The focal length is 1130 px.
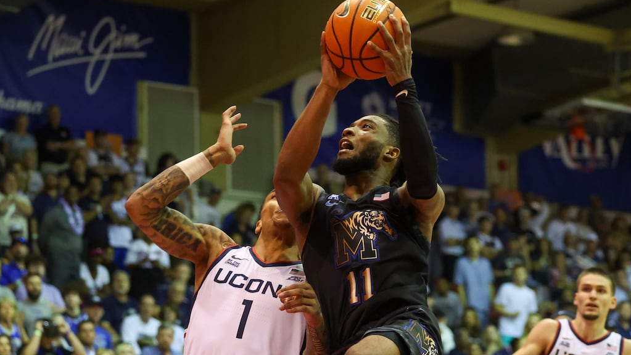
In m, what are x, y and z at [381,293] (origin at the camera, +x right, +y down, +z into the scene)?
(0.29, 0.52, 5.01)

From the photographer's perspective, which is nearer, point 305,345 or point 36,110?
point 305,345

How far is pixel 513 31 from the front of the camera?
1971cm

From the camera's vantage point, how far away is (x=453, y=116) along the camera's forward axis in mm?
21781

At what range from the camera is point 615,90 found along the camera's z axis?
771 inches

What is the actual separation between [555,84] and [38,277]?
11084mm

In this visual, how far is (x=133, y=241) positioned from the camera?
14.9m

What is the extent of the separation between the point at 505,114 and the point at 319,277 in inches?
661

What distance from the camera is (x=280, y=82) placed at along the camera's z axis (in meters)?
17.5

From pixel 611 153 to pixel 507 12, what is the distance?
720cm

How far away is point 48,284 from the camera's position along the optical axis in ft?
45.1

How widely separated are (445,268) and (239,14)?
524 centimetres

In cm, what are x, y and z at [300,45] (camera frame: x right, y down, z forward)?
(-22, -197, 1695)

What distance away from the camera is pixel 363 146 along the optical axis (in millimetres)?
5347

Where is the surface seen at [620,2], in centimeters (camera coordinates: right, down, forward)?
(527, -303, 1950)

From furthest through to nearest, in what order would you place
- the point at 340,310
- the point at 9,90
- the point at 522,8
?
the point at 522,8
the point at 9,90
the point at 340,310

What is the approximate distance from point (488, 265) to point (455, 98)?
5.01 meters

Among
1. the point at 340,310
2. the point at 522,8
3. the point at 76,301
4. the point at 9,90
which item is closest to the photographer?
the point at 340,310

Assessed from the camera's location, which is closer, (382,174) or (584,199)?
(382,174)

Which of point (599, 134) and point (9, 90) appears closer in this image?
point (9, 90)

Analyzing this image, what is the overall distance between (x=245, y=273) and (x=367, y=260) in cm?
93

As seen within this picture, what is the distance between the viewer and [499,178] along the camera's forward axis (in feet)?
73.2

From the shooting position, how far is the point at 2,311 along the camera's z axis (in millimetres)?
11985
